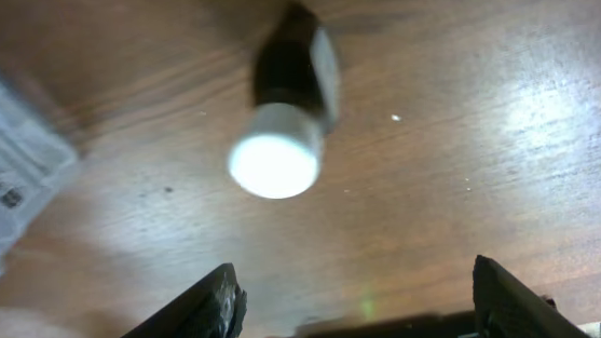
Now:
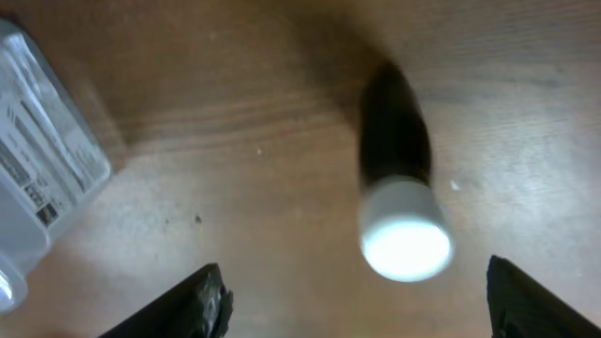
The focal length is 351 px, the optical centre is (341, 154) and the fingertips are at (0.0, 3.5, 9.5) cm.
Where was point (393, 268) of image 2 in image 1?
[273, 189]
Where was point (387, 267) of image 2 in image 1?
[270, 191]
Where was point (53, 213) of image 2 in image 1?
[17, 198]
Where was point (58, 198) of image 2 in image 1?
[20, 183]
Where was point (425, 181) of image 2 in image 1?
[304, 105]
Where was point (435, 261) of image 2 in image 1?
[308, 179]
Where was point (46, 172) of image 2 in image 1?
[1, 160]
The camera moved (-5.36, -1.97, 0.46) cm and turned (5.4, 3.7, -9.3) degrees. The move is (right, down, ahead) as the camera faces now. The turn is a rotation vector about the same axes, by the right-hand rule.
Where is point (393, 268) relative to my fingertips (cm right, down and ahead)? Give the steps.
Match in image 1: (273, 189)
Lens distortion: small
Without the rotation = (273, 189) rotated by (-5.4, -3.7, 9.3) degrees = (241, 210)
Disparity in x = 241 − 393 = -152 px
Pixels from centre = 241 − 341 = -100 px
Depth = (focal length × move right − pixels from centre × move ahead) ÷ disparity = (351 × (-5.36) − (-100) × 0.46) ÷ (-152) = (-1881.36 − (-46)) ÷ (-152) = -1835.36 ÷ (-152) = 12.1 cm
Right of the camera = (x − centre x) × depth ÷ focal length = (393 − 341) × 12.1 ÷ 351 = 1.8 cm
Down from the camera = (y − centre y) × depth ÷ focal length = (268 − 154) × 12.1 ÷ 351 = 3.9 cm
From the fingertips = (right, down, depth) − fingertips = (1.8, 3.9, 12.1) − (0.0, 3.5, 9.5) = (1.8, 0.4, 2.6) cm
Would the fingertips close on that exact spot? no
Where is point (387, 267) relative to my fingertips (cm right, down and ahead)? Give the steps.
Match in image 1: (270, 191)
Lens distortion: small
Without the rotation = (270, 191) rotated by (-5.4, -3.7, 9.3) degrees = (237, 211)
Disparity in x = 237 − 387 = -150 px
Pixels from centre = 237 − 341 = -104 px
Depth = (focal length × move right − pixels from centre × move ahead) ÷ disparity = (351 × (-5.36) − (-104) × 0.46) ÷ (-150) = (-1881.36 − (-47.84)) ÷ (-150) = -1833.52 ÷ (-150) = 12.2 cm
Right of the camera = (x − centre x) × depth ÷ focal length = (387 − 341) × 12.2 ÷ 351 = 1.6 cm
Down from the camera = (y − centre y) × depth ÷ focal length = (267 − 154) × 12.2 ÷ 351 = 3.9 cm
From the fingertips = (right, down, depth) − fingertips = (1.6, 3.9, 12.2) − (0.0, 3.5, 9.5) = (1.6, 0.4, 2.7) cm
Would the fingertips close on that exact spot? no
